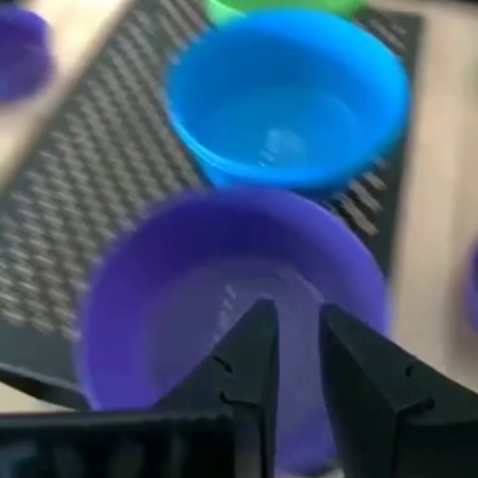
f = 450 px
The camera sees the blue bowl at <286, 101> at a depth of 0.277 m.
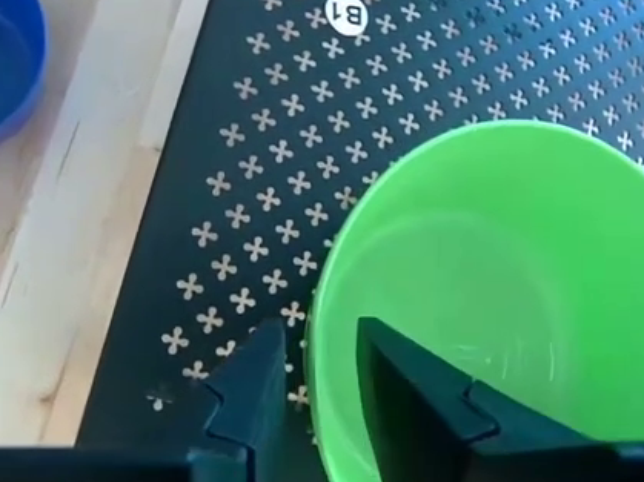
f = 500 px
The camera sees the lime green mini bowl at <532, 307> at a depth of 0.161 m.
